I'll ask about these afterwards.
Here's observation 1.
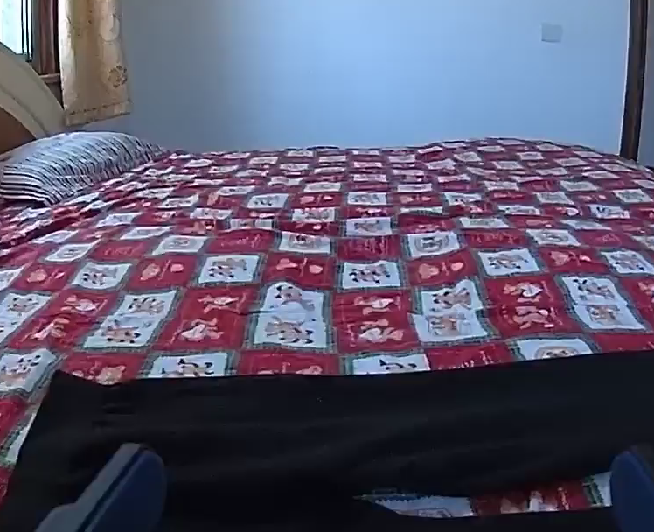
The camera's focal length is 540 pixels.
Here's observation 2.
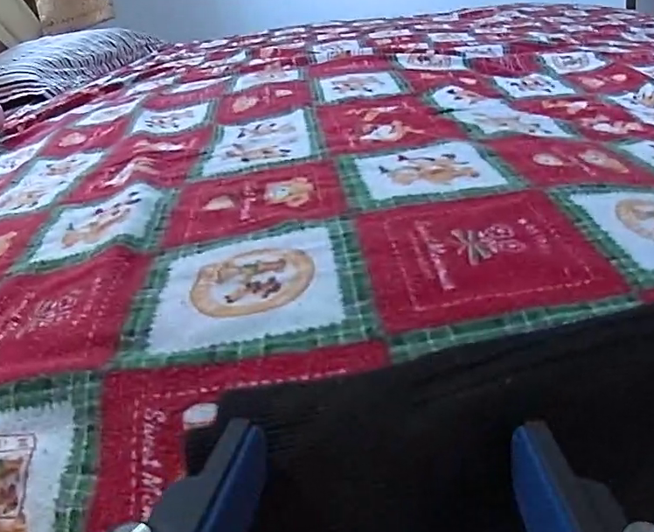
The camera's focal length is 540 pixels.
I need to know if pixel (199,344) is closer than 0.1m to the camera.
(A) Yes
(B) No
B
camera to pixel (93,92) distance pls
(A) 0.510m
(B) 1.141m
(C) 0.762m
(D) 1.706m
C
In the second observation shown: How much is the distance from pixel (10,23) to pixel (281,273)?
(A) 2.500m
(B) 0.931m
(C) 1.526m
C
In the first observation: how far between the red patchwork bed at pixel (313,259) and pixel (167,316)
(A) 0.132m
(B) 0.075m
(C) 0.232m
C
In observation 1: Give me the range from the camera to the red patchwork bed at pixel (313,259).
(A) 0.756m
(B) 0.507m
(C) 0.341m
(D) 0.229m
A
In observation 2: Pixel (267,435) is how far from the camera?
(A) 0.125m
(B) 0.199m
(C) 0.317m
A
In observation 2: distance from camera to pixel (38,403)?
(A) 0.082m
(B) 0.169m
B
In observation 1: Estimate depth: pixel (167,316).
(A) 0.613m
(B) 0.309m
A
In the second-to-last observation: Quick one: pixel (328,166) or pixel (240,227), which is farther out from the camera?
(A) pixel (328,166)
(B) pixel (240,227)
A
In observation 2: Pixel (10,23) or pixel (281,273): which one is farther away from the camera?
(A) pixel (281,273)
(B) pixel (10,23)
B
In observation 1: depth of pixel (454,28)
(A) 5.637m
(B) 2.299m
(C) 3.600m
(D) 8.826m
B
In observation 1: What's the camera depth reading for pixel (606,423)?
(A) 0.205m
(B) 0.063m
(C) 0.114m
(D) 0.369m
D
